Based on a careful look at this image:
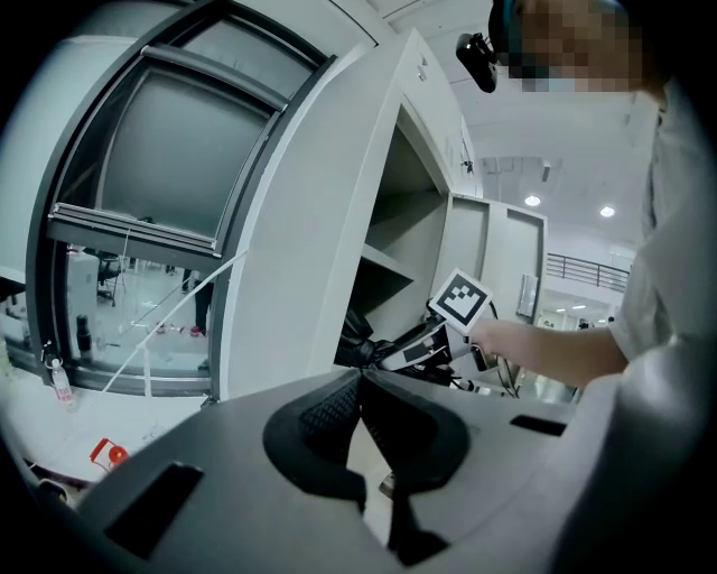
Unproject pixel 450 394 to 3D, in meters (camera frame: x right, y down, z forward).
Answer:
(0.044, 0.051, 0.067)

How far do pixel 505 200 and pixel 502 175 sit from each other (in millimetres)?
928

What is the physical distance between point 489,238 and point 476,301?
221 mm

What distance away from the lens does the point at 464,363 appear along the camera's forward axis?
213 millimetres

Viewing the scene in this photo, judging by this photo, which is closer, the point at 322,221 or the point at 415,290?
the point at 322,221

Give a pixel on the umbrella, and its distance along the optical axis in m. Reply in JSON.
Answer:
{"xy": [355, 338], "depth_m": 0.275}

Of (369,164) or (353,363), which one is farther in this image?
(353,363)

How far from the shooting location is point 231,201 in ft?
1.867

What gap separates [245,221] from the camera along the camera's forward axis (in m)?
0.610

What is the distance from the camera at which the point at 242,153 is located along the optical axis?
57.3 centimetres

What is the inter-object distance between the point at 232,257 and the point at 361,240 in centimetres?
68.9

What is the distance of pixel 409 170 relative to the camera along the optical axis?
0.333 m

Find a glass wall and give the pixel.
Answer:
(134, 225)

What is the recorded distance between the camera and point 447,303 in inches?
8.22

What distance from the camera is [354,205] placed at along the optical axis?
15.0 cm

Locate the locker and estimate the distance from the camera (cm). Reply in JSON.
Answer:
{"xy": [303, 247], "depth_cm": 19.2}

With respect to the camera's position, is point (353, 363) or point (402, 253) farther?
point (402, 253)

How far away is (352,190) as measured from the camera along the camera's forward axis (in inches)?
5.88

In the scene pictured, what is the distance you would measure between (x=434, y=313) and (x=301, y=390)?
0.219m

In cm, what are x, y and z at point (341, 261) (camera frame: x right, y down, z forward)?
(-1.6, -2.2, 15.2)
